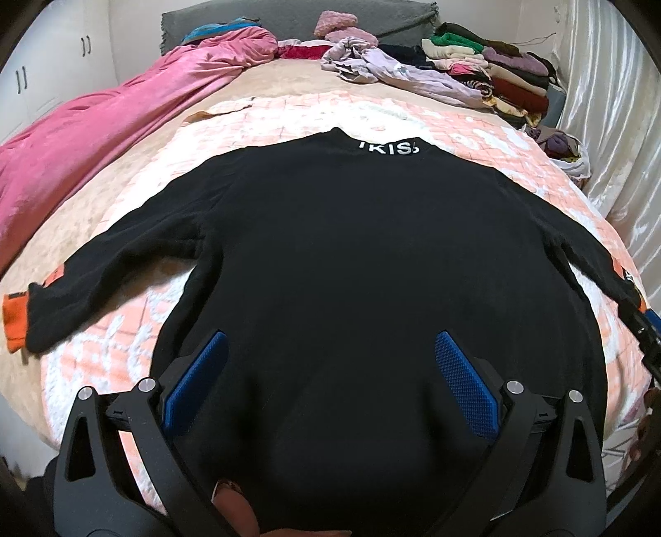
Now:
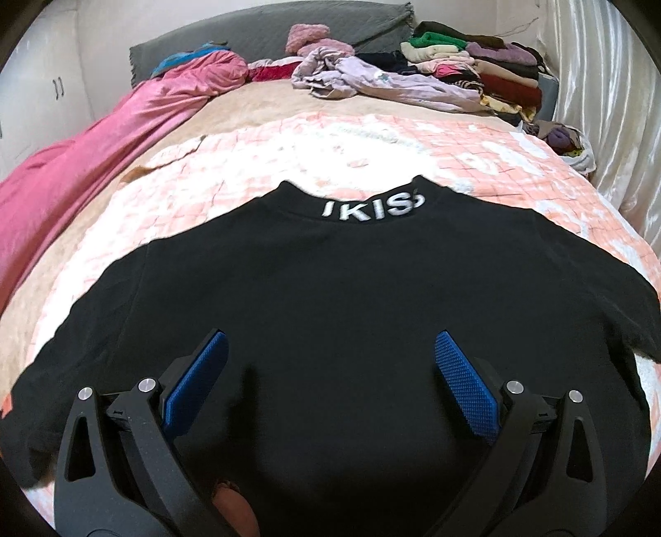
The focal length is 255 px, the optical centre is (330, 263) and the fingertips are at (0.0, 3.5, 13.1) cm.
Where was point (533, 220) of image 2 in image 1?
[494, 174]
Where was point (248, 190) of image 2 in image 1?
[305, 132]
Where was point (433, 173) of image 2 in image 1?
[428, 139]
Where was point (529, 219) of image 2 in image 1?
[491, 173]
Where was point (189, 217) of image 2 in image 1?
[266, 141]
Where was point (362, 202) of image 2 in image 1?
[381, 144]
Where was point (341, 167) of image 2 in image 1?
[367, 129]
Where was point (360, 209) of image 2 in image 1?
[380, 148]
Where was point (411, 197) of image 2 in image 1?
[411, 146]
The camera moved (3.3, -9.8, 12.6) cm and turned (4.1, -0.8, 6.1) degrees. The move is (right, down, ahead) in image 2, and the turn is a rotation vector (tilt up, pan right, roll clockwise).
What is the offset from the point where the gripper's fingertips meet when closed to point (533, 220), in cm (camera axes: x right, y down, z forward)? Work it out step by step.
In image 1: (494, 174)
Lens distortion: too large to triangulate
Depth by eye ≈ 19.0 cm
Right of the camera ≈ 20.2 cm
Down from the camera ≈ -4.3 cm
From the fingertips = (right, down, depth) - fingertips = (20.2, -4.3, 19.0) - (0.0, 3.5, 13.1) = (20.2, -7.8, 5.9) cm
Between the fingers? no
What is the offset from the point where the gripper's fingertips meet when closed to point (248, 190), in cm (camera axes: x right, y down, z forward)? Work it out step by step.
In image 1: (305, 132)
Lens distortion: large, but it has little effect on this depth
Corrected for the turn = (305, 132) rotated by (-4.1, 0.8, -6.1) degrees = (297, 157)
Disparity in x = 297 - 248 = 49 px
Pixels from centre = 297 - 330 = -33 px
Depth = (focal length · move right - pixels from centre · move ahead) / disparity = (255 · 3.3 - (-33) · 12.6) / 49 = (841.5 - (-415.8)) / 49 = 1257.3 / 49 = 25.7 cm
Right of the camera ≈ -8.8 cm
Down from the camera ≈ -7.9 cm
From the fingertips = (right, down, depth) - fingertips = (-8.8, -7.9, 25.7) - (0.0, 3.5, 13.1) = (-8.8, -11.4, 12.6) cm
Between the fingers? no
